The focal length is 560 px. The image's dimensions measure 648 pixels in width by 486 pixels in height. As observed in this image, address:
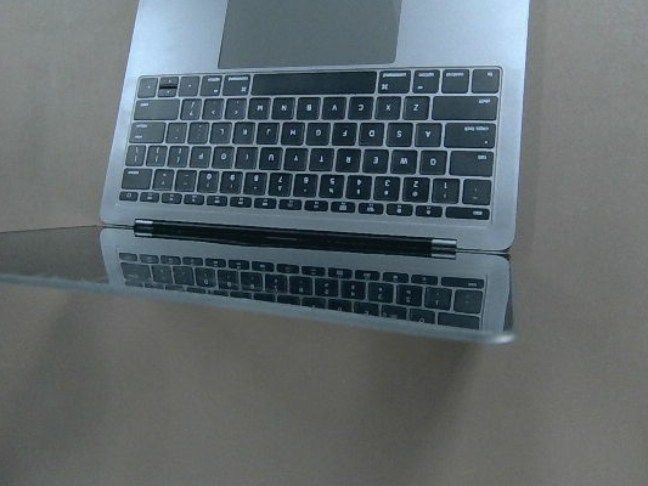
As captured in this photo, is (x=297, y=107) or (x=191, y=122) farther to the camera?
(x=191, y=122)

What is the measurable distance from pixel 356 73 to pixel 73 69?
0.846 ft

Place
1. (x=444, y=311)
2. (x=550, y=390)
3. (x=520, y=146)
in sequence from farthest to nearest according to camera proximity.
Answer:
(x=520, y=146) > (x=550, y=390) > (x=444, y=311)

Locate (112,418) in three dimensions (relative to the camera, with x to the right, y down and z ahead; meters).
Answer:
(-0.155, 0.129, 0.414)

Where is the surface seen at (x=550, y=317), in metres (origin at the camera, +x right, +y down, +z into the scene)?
(0.135, 0.045, 0.339)

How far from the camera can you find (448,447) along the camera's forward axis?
343 millimetres

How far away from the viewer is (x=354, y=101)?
0.389 m

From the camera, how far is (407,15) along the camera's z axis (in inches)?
15.33

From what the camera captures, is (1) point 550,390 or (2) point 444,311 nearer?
(2) point 444,311

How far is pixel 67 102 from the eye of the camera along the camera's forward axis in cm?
47.8

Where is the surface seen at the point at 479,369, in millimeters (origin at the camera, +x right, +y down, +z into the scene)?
(95, 78, 345)

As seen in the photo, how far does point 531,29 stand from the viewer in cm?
37.0

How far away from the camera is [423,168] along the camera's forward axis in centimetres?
36.7

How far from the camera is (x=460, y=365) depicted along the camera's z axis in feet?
1.146

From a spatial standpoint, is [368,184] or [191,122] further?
[191,122]

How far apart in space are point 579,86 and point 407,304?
244mm

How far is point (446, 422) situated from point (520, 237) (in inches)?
4.83

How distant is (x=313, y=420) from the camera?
1.216 ft

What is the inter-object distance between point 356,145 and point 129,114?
19.2cm

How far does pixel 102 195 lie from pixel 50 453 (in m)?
0.201

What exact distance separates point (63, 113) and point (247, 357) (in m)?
0.269

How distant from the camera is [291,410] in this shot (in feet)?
1.233

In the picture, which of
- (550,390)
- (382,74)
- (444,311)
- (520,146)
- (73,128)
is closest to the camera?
(444,311)
